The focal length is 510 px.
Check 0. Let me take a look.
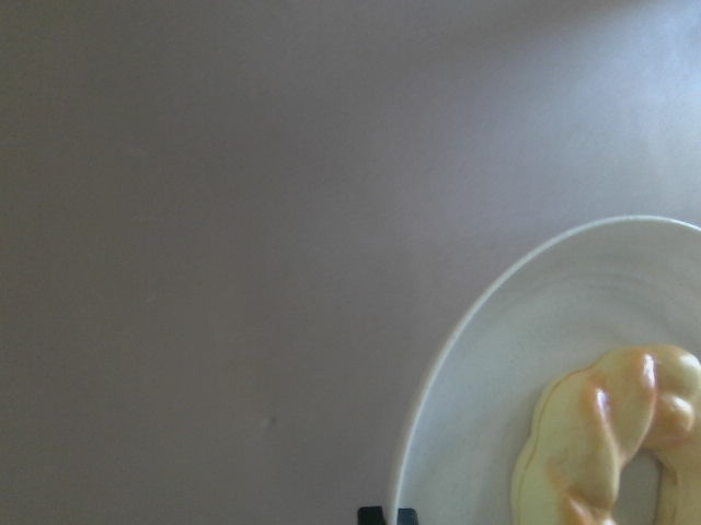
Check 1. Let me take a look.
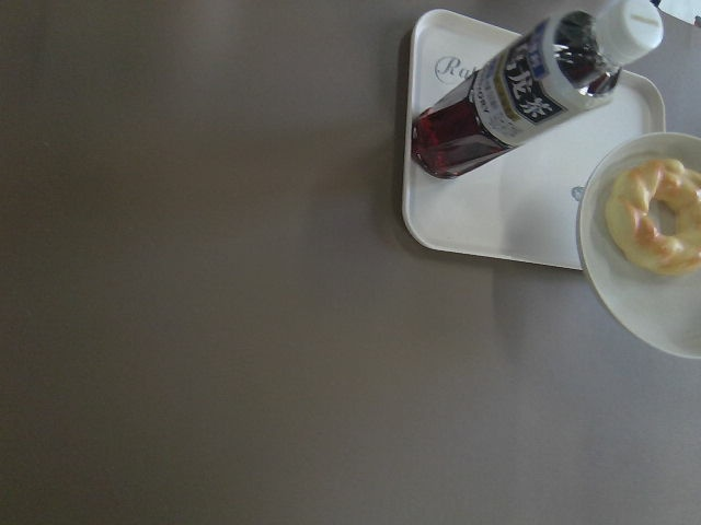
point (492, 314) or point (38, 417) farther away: Point (492, 314).
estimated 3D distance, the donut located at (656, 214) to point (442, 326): 20.8 centimetres.
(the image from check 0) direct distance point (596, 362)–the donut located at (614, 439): 2.6 centimetres.
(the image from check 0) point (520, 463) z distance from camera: 16.5 centimetres.
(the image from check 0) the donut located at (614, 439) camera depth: 16.6 centimetres.
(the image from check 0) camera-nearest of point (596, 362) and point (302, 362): Point (596, 362).
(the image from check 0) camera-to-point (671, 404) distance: 17.6 centimetres.
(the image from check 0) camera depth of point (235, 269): 19.7 centimetres.
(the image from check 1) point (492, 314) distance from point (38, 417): 35.4 centimetres.
